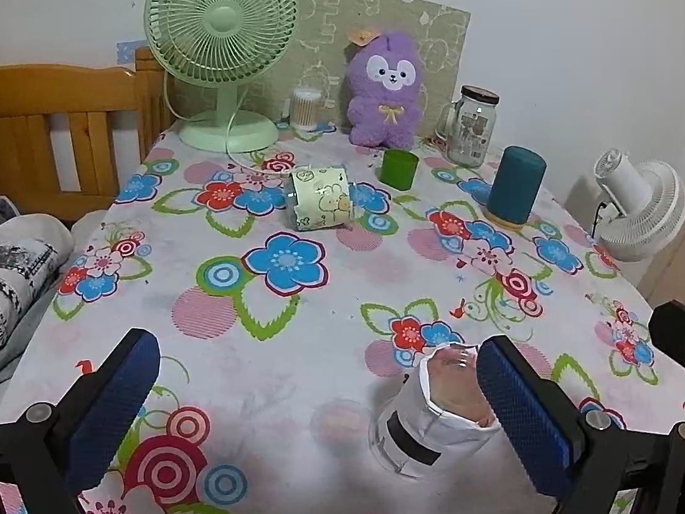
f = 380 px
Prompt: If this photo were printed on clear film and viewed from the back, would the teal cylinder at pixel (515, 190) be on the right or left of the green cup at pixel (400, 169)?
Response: Left

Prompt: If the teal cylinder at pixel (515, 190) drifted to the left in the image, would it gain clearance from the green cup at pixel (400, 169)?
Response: No

